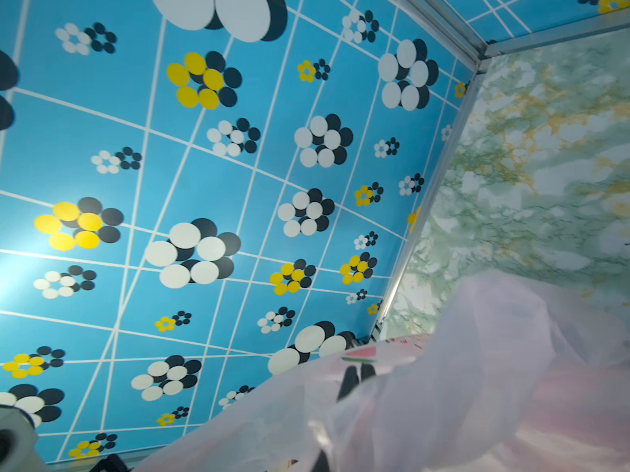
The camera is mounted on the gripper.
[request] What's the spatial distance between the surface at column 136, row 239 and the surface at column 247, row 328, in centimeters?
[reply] 27.3 cm
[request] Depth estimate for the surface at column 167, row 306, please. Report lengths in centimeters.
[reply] Roughly 55.5 cm from the viewpoint.
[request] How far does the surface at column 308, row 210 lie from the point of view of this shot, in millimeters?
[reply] It's about 566 mm away.
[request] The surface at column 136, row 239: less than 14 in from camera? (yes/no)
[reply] No.
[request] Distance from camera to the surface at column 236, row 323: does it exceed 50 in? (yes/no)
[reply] No.
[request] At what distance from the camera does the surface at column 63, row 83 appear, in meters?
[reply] About 0.402 m from the camera.
